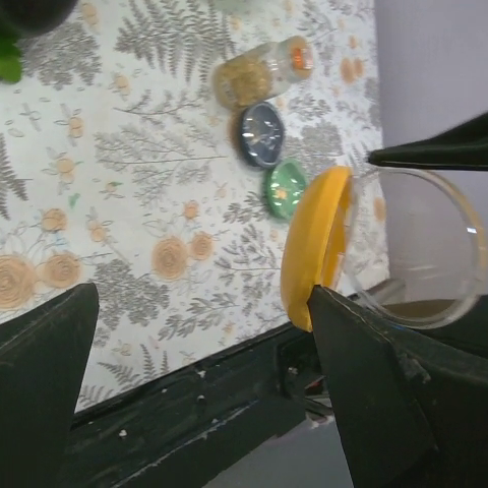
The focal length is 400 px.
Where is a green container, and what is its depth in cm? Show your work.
Pixel: (284, 189)
Opposite edges: (271, 212), (296, 160)
Span in the image = sqrt((296 - 271)^2 + (212 - 160)^2) = 58 px
Actual span: about 7.3 cm
Depth = focal length * actual span / span in the image = 400 * 7.3 / 58 = 50.3 cm
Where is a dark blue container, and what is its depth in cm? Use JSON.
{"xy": [261, 135], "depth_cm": 45.0}
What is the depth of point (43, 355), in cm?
10.4
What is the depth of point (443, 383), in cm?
6.6
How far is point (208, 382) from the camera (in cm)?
42.2
